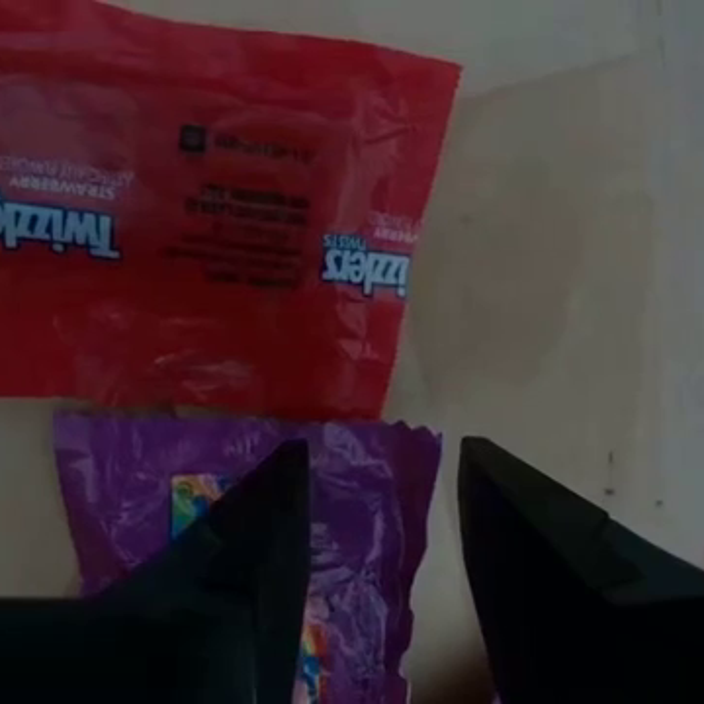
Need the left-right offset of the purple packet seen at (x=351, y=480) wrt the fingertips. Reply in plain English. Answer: The lateral offset of the purple packet seen at (x=351, y=480) from the gripper fingertips is 3 mm to the left.
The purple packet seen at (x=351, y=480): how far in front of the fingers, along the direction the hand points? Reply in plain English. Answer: The remaining forward travel before the fingers are even with the purple packet seen at (x=351, y=480) is 5 mm.
